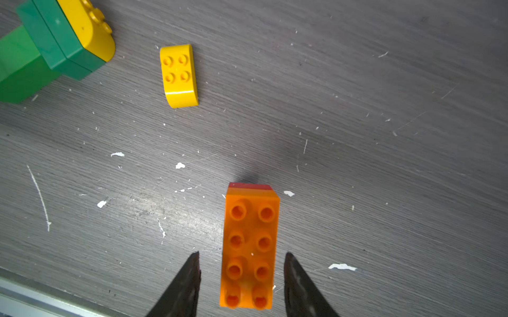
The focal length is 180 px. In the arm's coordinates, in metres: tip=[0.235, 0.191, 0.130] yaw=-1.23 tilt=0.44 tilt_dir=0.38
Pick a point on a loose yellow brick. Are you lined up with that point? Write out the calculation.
Loose yellow brick: pixel (179, 75)
Spot straight below the gripper: (246, 255)
Gap right in the image ≈ -0.072 m
Gap up in the image ≈ 0.131 m
Image right, in the arm's axes = (cos(yaw), sin(yaw)) = (cos(-1.23), sin(-1.23)) = (0.334, -0.942)
Image up, in the arm's axes = (-sin(yaw), cos(yaw)) = (0.942, 0.334)
Move = gap right * image right + gap up * image up = -0.072 * (0.334, -0.942) + 0.131 * (0.942, 0.334) = (0.099, 0.112) m
Target = tip + move = (0.235, 0.191) + (0.099, 0.112) = (0.334, 0.303) m
Distance to move = sqrt(0.099^2 + 0.112^2) = 0.149 m
Lined up (within 0.02 m)? 0.149 >= 0.02, so no
